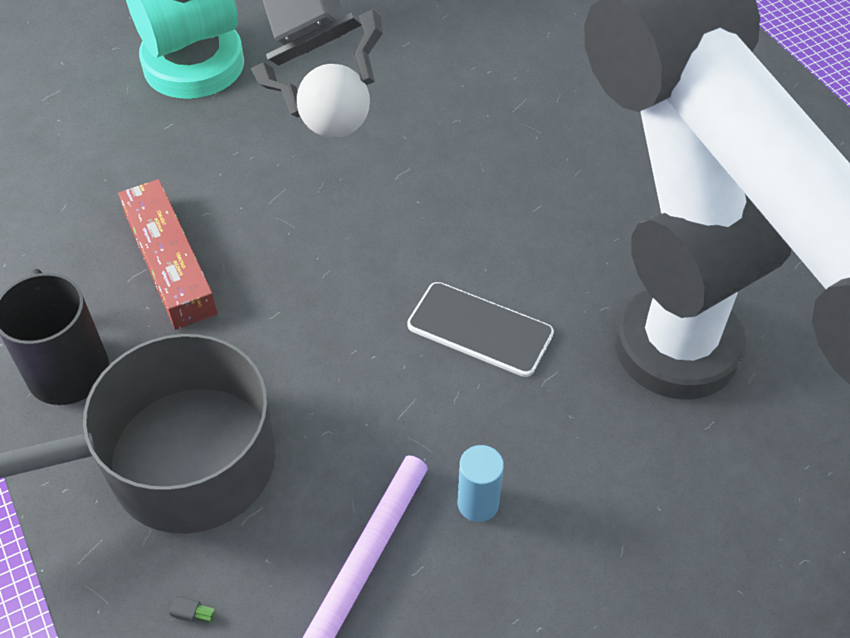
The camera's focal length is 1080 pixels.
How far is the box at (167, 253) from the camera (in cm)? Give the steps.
Real size ≈ 5.1 cm
Endpoints: (146, 263), (189, 244)
Size in pixels = √((189 - 146)² + (263 - 244)²) = 47 px
Distance = focal length × real size / size in pixels = 1080 × 5.1 / 47 = 117.2 cm
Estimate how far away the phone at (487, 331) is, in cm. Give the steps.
Real size ≈ 14.6 cm
Endpoints: (419, 304), (543, 353)
Size in pixels = √((543 - 419)² + (353 - 304)²) = 133 px
Distance = focal length × real size / size in pixels = 1080 × 14.6 / 133 = 118.6 cm
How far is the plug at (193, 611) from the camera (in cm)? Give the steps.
Real size ≈ 3.9 cm
Endpoints: (171, 605), (212, 616)
Size in pixels = √((212 - 171)² + (616 - 605)²) = 42 px
Distance = focal length × real size / size in pixels = 1080 × 3.9 / 42 = 100.3 cm
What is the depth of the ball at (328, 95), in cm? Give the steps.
Real size ≈ 6.5 cm
Endpoints: (307, 74), (359, 126)
Size in pixels = √((359 - 307)² + (126 - 74)²) = 74 px
Distance = focal length × real size / size in pixels = 1080 × 6.5 / 74 = 94.9 cm
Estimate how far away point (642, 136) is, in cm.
136.1
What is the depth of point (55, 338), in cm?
104.1
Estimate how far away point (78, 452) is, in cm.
98.7
